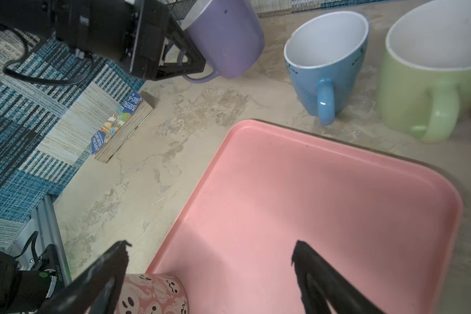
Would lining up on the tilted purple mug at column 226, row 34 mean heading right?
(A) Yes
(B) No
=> (A)
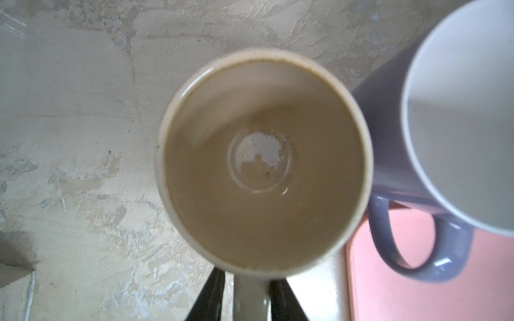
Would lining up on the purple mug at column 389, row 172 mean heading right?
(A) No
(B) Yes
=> (B)
